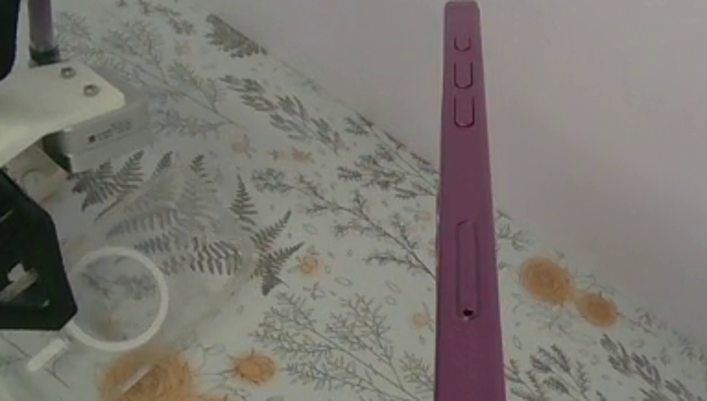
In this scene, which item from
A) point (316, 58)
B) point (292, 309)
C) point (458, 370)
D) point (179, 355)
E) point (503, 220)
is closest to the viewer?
point (458, 370)

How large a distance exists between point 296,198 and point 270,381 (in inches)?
5.49

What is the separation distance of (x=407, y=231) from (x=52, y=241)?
0.797 ft

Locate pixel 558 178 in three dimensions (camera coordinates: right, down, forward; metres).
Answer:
(0.141, -0.015, 0.530)

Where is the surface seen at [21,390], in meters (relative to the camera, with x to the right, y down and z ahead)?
(-0.162, 0.095, 0.417)

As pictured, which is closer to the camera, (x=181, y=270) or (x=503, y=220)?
(x=181, y=270)

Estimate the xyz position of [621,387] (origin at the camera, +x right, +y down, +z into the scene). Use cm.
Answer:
(17.2, 12.0, 48.9)

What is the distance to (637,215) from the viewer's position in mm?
505

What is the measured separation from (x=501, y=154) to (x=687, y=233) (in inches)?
5.45

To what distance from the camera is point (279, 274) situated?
49.7 cm

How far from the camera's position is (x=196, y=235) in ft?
1.657

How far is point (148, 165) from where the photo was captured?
1.752 feet

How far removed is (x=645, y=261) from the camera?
521 millimetres

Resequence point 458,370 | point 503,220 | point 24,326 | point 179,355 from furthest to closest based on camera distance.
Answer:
point 503,220
point 179,355
point 24,326
point 458,370

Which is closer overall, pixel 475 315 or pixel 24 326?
pixel 475 315

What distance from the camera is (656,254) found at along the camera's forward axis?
512 millimetres

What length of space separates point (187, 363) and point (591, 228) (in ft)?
0.914

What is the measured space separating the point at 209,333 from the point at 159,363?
0.032 m

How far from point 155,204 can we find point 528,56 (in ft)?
0.825

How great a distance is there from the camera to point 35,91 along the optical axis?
0.353m

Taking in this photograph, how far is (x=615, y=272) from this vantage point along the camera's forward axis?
1.772 feet

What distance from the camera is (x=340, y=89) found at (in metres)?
0.617

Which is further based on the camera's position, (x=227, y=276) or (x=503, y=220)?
(x=503, y=220)
